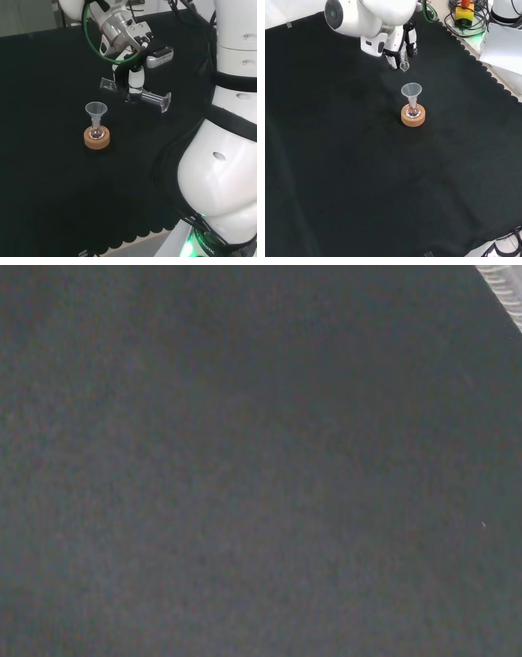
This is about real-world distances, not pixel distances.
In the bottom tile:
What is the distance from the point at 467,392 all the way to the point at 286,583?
0.401 feet

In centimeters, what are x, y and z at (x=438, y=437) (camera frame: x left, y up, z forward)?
(-8.1, 1.1, 29.9)

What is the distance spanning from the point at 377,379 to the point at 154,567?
0.140 meters

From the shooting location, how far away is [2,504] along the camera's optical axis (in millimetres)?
328

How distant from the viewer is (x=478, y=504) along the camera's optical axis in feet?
0.984

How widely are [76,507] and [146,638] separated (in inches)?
2.91

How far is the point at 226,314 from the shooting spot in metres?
0.304

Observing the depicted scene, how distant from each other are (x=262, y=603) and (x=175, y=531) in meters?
0.055

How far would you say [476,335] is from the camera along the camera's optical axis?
29.2cm

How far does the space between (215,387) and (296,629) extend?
0.123 m

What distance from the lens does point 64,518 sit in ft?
1.065

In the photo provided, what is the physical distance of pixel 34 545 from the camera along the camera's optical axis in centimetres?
32.8

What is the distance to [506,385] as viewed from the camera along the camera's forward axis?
292 millimetres

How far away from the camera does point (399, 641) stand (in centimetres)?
31.1

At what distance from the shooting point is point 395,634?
311 millimetres

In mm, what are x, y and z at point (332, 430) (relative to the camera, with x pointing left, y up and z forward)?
(-33, 14, 304)

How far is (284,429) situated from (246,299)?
0.202 feet

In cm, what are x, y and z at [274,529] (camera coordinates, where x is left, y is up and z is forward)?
(-0.6, -3.3, 31.3)

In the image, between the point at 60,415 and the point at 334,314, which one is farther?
the point at 60,415
